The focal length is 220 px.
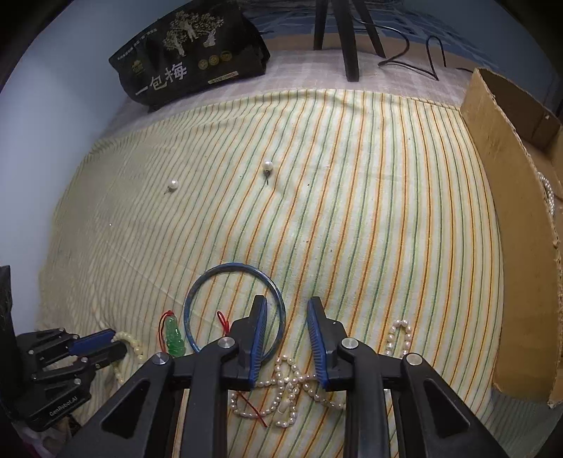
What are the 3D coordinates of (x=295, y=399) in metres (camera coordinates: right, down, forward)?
(0.007, 0.091, 0.104)

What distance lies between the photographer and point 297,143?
0.16 m

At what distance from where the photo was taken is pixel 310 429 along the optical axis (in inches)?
3.71

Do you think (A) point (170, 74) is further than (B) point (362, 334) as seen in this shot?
Yes

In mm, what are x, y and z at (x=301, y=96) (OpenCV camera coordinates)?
(19, -148, 180)

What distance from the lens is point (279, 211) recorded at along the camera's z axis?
146 mm

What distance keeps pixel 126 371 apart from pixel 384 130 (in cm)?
31.4

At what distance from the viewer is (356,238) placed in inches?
5.00

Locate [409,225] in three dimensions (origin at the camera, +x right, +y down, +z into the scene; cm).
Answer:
(8.0, -1.3, 12.1)

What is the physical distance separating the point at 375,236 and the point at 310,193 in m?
0.05

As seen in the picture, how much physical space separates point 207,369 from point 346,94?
0.772 ft

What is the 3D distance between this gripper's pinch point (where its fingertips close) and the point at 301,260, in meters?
0.03

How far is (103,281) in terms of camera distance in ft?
0.56

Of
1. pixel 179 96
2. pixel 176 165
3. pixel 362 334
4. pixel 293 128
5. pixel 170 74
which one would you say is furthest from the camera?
pixel 179 96

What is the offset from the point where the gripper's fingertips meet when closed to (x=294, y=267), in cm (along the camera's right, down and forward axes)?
(0.6, -2.3, 0.1)

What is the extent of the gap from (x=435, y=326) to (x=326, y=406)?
78 mm

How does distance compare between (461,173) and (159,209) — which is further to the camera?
(159,209)

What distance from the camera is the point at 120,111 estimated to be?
35.3cm

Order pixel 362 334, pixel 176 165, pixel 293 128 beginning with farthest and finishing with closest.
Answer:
pixel 176 165 → pixel 293 128 → pixel 362 334

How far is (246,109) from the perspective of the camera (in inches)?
7.76

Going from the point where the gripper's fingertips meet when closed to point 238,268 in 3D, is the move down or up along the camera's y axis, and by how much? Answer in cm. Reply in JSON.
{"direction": "up", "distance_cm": 2.1}

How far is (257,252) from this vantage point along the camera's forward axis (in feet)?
0.46

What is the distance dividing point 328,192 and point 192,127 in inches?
7.18

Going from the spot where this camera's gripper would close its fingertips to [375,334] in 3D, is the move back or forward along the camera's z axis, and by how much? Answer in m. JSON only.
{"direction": "back", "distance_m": 0.023}

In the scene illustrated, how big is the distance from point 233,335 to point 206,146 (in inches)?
7.18

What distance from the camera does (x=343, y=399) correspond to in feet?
0.32
